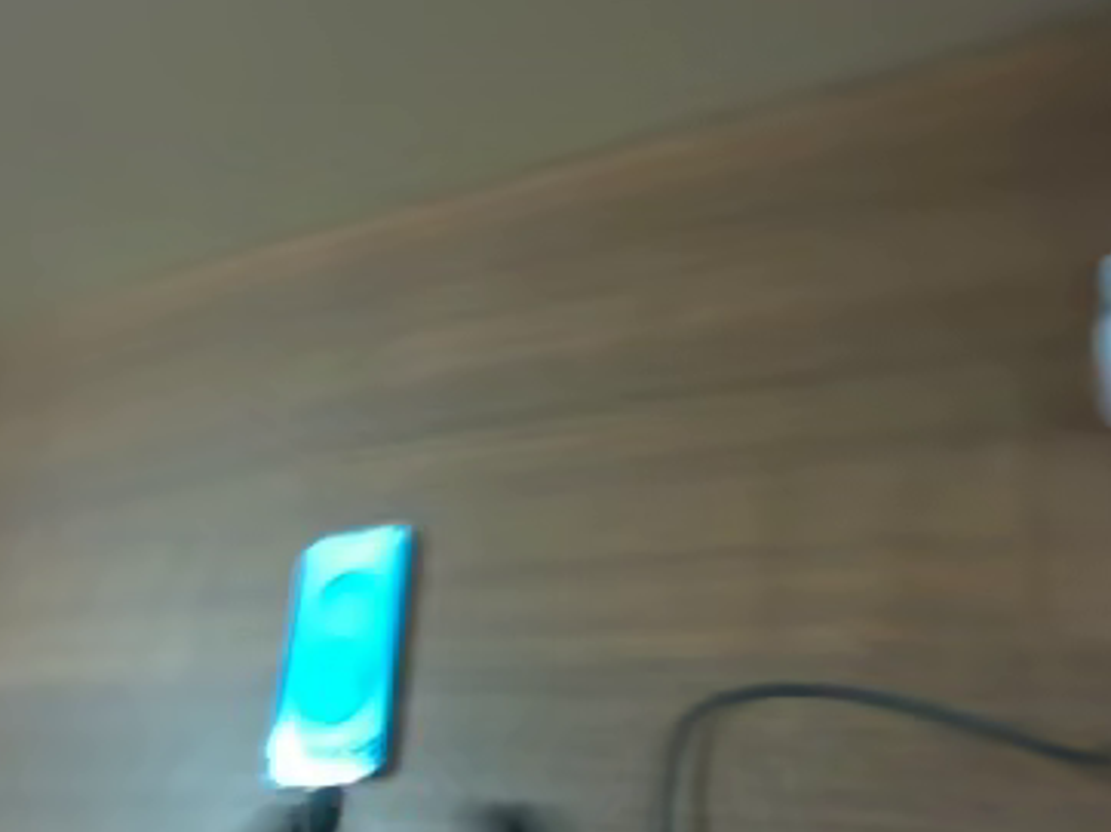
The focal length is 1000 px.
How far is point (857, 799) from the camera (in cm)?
39.2
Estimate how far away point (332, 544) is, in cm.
58.3
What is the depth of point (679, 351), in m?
0.56
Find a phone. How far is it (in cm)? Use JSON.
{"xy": [351, 575], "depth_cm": 56.2}
